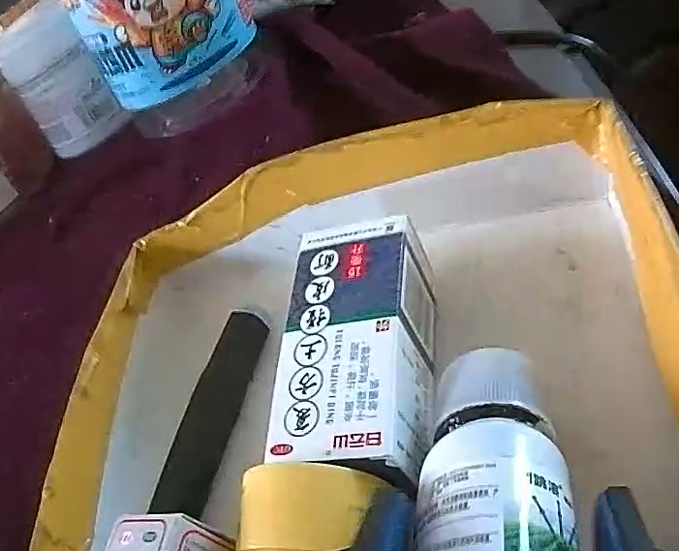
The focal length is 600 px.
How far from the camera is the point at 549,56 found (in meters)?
0.275

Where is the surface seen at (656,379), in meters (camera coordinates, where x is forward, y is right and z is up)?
(0.142, 0.084, -0.027)

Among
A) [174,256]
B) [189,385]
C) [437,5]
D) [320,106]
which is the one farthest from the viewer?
[437,5]

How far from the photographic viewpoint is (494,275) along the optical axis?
0.617 feet

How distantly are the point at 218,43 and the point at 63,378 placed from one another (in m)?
0.199

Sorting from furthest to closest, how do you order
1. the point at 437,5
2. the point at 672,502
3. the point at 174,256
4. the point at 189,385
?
the point at 437,5, the point at 174,256, the point at 189,385, the point at 672,502

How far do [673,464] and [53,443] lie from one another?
234 mm

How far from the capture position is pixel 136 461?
0.654 feet

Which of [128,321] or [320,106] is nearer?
[128,321]

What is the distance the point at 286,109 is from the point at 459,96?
94 mm

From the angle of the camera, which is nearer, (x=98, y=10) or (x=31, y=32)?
(x=98, y=10)

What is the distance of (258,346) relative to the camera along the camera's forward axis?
0.204 m

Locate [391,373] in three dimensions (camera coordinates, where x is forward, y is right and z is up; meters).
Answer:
(0.142, 0.012, -0.024)

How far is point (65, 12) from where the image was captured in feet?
1.095

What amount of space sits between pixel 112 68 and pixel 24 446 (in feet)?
0.691

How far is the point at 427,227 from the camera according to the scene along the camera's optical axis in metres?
0.206

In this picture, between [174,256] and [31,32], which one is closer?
[174,256]

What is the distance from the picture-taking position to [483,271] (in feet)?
0.624

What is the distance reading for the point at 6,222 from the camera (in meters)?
0.384

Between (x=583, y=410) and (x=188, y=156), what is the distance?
0.847 feet

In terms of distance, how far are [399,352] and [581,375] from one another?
0.054 meters

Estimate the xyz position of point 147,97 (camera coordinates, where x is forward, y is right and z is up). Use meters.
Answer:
(0.333, -0.118, 0.106)

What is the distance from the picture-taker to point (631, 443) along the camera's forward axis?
134 millimetres
